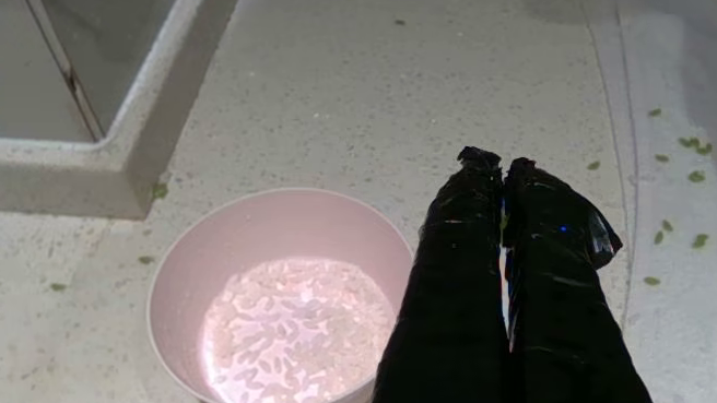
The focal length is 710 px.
<question>What's the camera's distance to the bowl at (280, 312)?</question>
<answer>Its depth is about 0.361 meters.</answer>
<question>What is the depth value of the point at (633, 176)?</question>
<answer>It's 0.408 meters away.</answer>
<question>i need the depth for the point at (235, 379)</question>
<answer>I'd say 0.339 meters.</answer>
<question>What depth would a depth sensor at the camera report for the point at (455, 141)?</question>
<answer>I'd estimate 0.441 meters.</answer>
